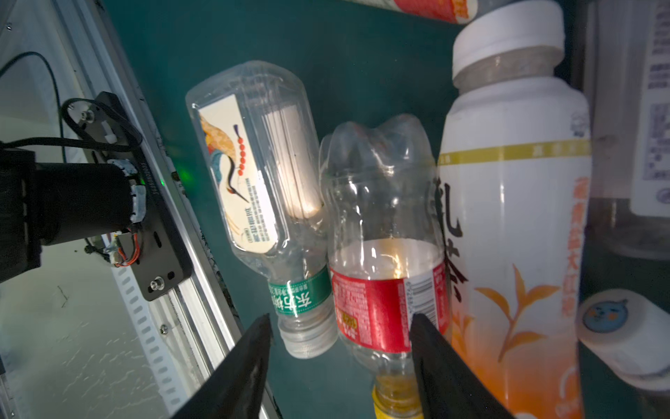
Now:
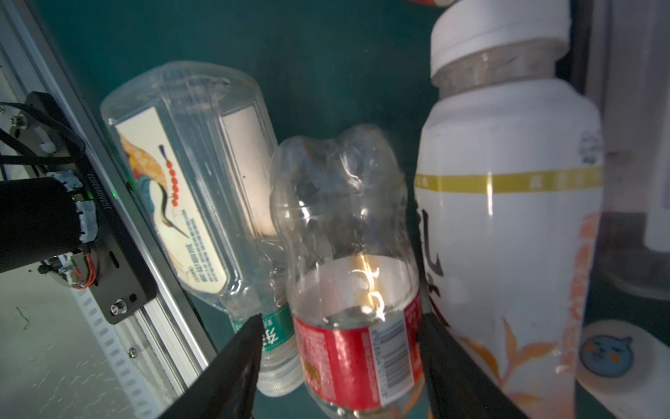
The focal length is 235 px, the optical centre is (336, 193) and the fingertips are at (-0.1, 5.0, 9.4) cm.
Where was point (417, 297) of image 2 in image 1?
[443, 262]
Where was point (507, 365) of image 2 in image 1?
[517, 306]
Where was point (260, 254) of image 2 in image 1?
[305, 220]
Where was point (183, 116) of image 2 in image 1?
[255, 102]
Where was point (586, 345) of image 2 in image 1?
[589, 311]
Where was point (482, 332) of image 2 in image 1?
[495, 280]
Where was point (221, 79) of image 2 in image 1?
[280, 78]
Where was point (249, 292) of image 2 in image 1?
[294, 253]
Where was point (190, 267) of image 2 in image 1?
[245, 229]
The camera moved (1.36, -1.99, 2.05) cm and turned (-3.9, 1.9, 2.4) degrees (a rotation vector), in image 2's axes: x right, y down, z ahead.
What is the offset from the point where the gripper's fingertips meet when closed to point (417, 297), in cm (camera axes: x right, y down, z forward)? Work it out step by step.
Same point in image 1: (443, 262)
Lens distortion: small
With the camera's turn undone = (443, 262) rotated by (3.9, -1.9, -2.4) degrees = (434, 240)
Shift in y = 240 - 297 = -57 px
Pixels from centre = 240 - 193 = 47 px
Depth = (focal length × move down - pixels from centre × move ahead) / shift = (235 × (-1.99) - 47 × 2.05) / (-57) = (-467.65 - 96.35) / (-57) = -564 / (-57) = 9.9 cm
Right of the camera ≈ 3.4 cm
Down from the camera ≈ 4.1 cm
From the fingertips = (right, down, depth) - fingertips = (3.4, 4.1, 9.9) - (-0.1, 5.0, 9.4) = (3.5, -0.9, 0.5) cm
If I closed now, would that point be between the fingertips? maybe
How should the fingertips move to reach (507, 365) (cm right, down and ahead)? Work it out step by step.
Same point in image 1: (517, 306)
Lens distortion: small
With the camera's turn undone = (517, 306) rotated by (3.9, -1.9, -2.4) degrees = (504, 277)
Shift in y = 277 - 365 = -88 px
Pixels from centre = 277 - 193 = 84 px
Depth = (focal length × move down - pixels from centre × move ahead) / shift = (235 × (-1.99) - 84 × 2.05) / (-88) = (-467.65 - 172.2) / (-88) = -639.85 / (-88) = 7.3 cm
Right of the camera ≈ 5.3 cm
Down from the camera ≈ 5.0 cm
From the fingertips = (right, down, depth) - fingertips = (5.3, 5.0, 7.3) - (-0.1, 5.0, 9.4) = (5.4, 0.0, -2.1) cm
If I closed now, would that point be between the fingertips? no
